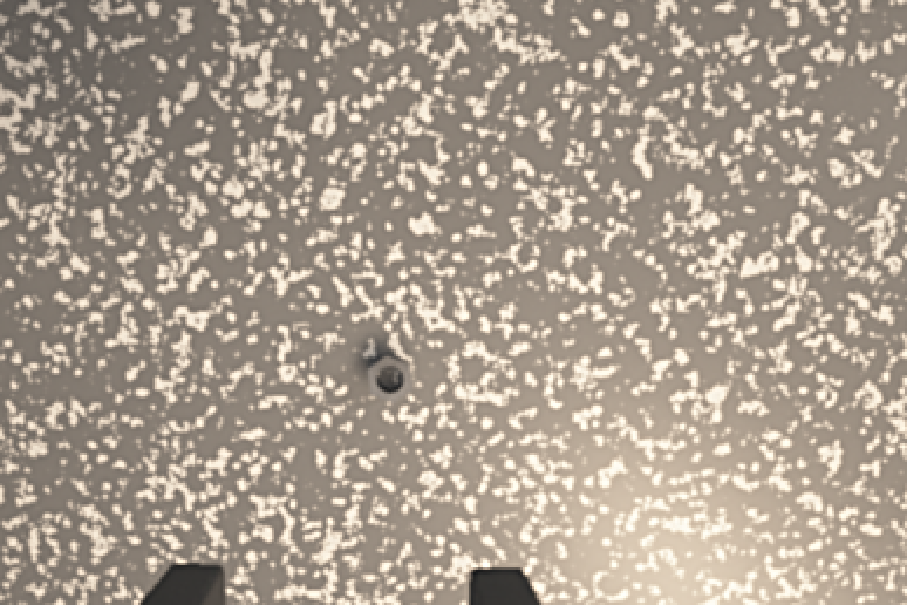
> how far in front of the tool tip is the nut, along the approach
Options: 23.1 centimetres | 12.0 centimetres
12.0 centimetres
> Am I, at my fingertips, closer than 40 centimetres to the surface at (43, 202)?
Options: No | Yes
Yes
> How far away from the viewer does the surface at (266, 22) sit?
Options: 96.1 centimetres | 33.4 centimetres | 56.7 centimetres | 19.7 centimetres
19.7 centimetres
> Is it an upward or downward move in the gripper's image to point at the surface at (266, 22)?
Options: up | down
up
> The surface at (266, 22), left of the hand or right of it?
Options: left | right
left
